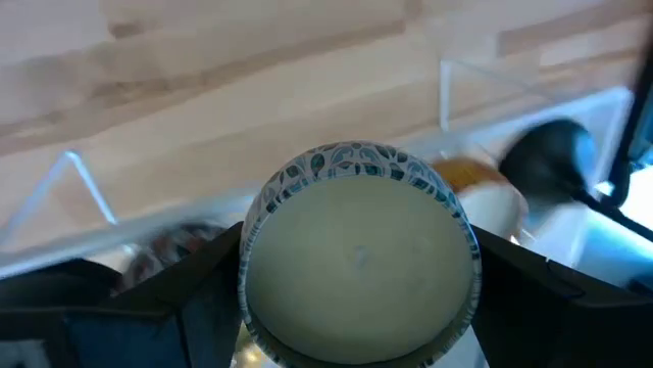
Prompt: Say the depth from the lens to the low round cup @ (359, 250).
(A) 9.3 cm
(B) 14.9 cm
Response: A

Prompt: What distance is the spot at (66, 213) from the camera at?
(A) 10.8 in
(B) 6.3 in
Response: A

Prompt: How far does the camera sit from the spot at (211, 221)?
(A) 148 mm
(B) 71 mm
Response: A

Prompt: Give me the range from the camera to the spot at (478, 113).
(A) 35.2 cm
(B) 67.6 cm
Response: A

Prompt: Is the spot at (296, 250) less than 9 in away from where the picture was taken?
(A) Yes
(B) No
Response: A

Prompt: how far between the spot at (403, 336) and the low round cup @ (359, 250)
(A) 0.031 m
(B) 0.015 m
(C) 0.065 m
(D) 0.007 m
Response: A

